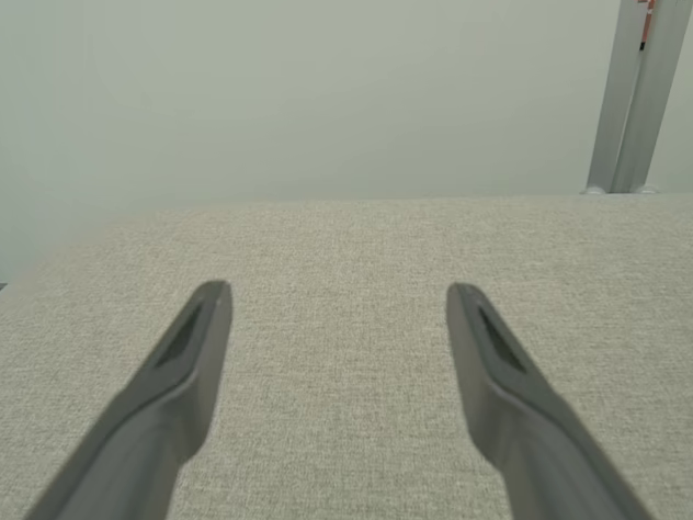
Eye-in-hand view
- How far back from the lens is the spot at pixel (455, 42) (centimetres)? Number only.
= 63.9
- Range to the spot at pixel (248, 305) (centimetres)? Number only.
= 30.9
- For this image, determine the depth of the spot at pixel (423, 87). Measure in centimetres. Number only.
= 66.8
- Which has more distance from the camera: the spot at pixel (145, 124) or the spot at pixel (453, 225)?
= spot at pixel (145, 124)
